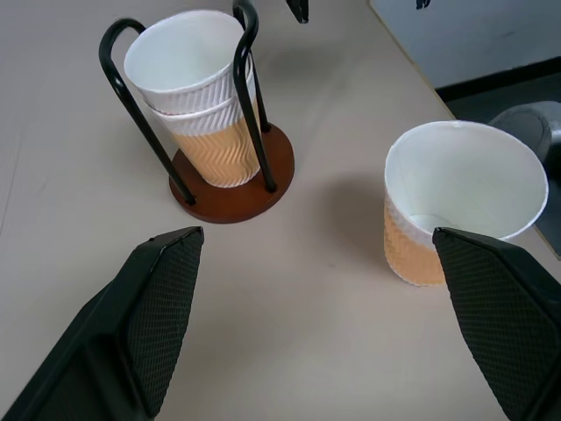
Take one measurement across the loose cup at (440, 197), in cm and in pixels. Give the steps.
True size ≈ 8.2 cm
Edge pixels: (384, 233), (524, 144)
Size in pixels = sqrt((524 - 384)^2 + (233 - 144)^2) = 166 px
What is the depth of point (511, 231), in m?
0.163
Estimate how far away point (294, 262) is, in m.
0.244
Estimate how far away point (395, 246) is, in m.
0.201
